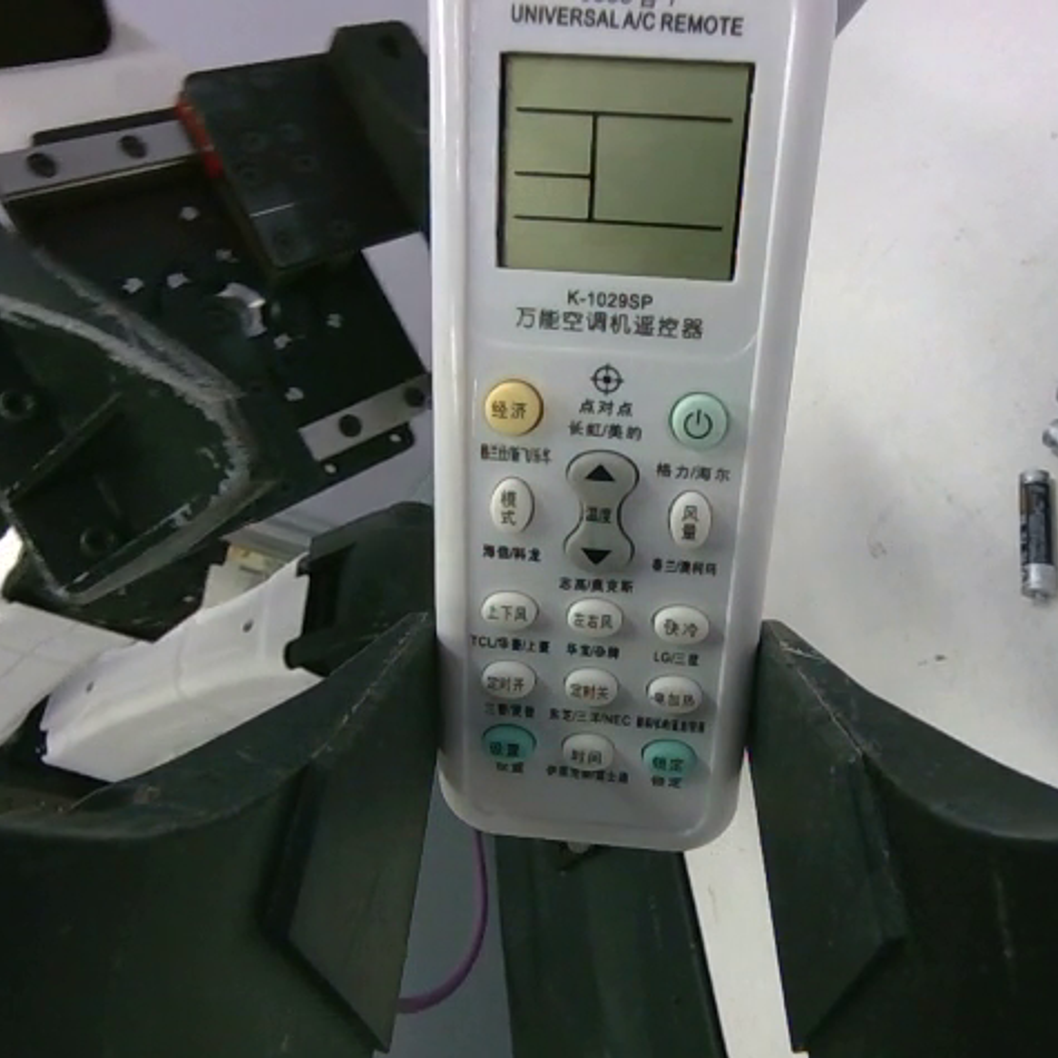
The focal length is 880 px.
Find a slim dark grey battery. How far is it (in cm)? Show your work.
Position in the image: (1039, 491)
Edges: (1037, 470), (1040, 602)
Span in pixels = sqrt((1040 - 1037)^2 + (602 - 470)^2) = 132 px
Real span ≈ 4.4 cm
Depth = focal length * real span / span in pixels = 880 * 4.4 / 132 = 29.3 cm
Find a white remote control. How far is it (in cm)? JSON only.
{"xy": [627, 143], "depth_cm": 10.9}
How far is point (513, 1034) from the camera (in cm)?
42.0
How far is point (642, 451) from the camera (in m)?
0.120
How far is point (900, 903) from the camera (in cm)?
7.2
